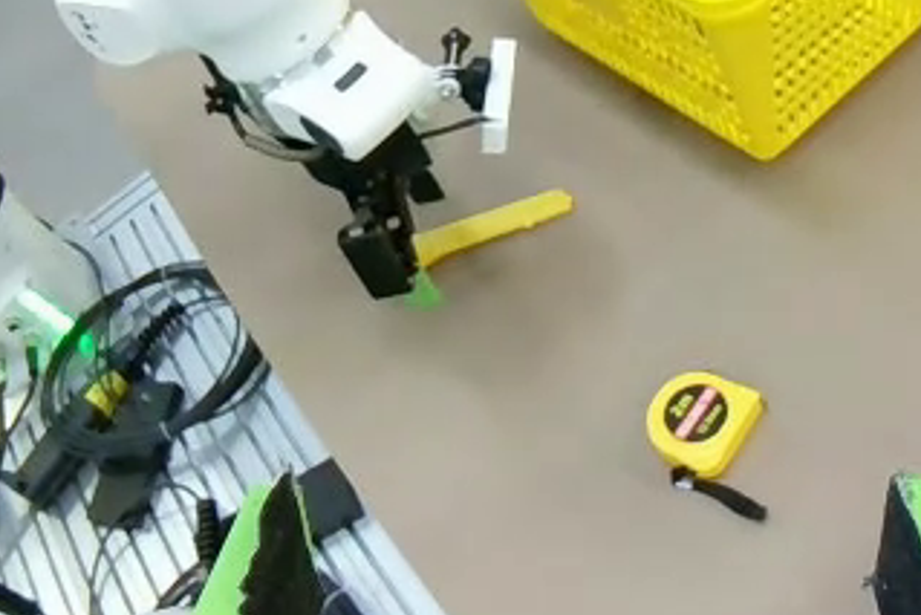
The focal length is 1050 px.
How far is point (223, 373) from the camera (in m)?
0.918
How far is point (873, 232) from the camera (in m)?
0.679
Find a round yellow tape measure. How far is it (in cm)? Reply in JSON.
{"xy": [703, 417], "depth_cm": 60.5}
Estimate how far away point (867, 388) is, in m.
0.607
